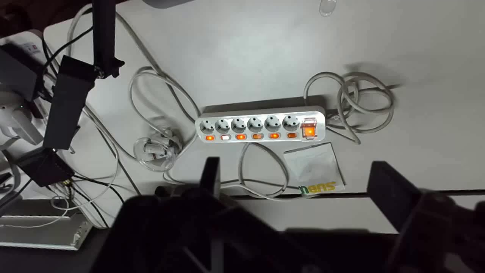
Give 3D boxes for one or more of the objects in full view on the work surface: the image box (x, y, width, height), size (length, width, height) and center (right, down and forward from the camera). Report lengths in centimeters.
- white power cable: [303, 72, 91, 72]; [19.4, 14.1, 9.7]; [22.5, -5.9, 57.3] cm
- white power strip: [195, 106, 131, 37]; [30.9, 8.3, 5.0]; [3.7, -3.3, 67.0] cm

